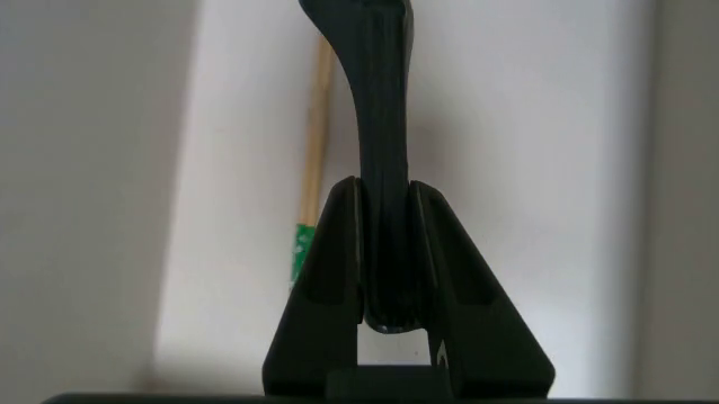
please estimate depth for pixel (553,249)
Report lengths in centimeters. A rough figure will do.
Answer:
Approx. 23 centimeters
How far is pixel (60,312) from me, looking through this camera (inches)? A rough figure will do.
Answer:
Approx. 8 inches
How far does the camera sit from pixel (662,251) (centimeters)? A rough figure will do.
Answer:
Approx. 21 centimeters
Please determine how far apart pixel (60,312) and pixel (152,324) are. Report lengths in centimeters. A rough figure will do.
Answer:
Approx. 8 centimeters
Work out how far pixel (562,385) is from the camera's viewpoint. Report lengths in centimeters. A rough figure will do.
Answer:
Approx. 23 centimeters
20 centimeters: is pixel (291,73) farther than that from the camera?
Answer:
Yes
